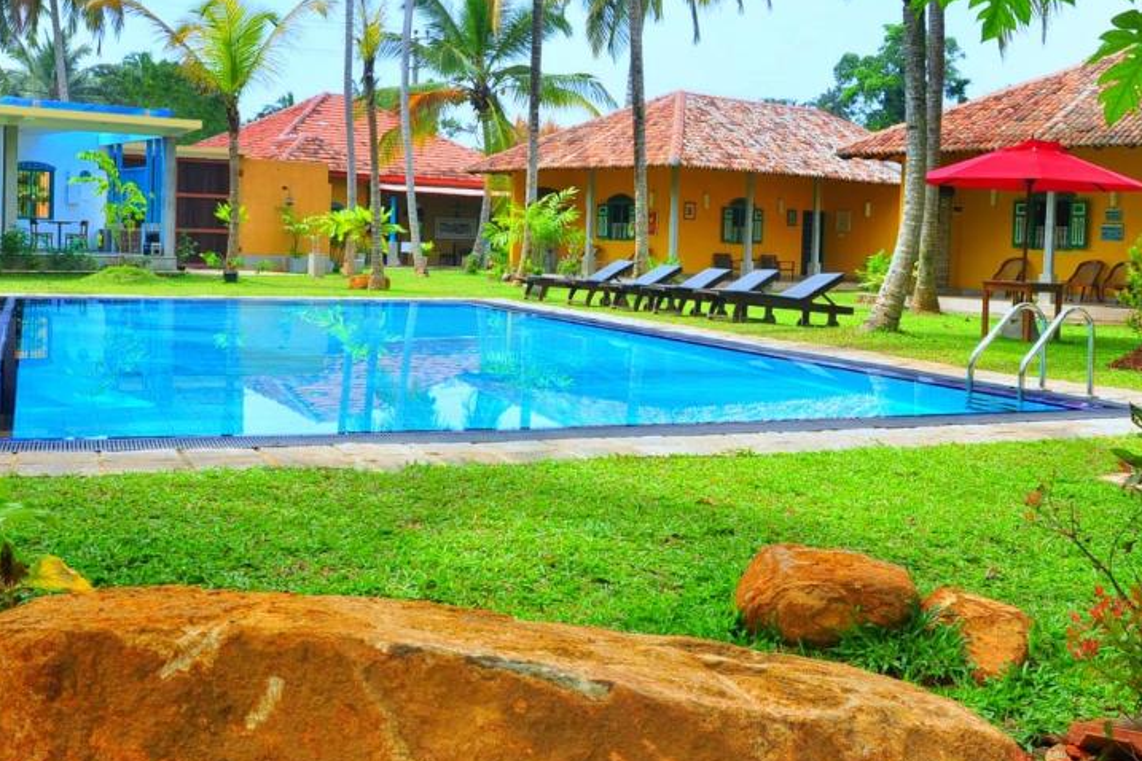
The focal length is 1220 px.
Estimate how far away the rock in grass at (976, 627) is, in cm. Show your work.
Endpoints: (939, 587), (1008, 673)
Actual size ≈ 29.6 cm
Size in the image = √((1008 - 939)² + (673 - 587)²) = 110 px
Depth = focal length × actual size / size in the image = 1220 × 29.6 / 110 = 328.3 cm
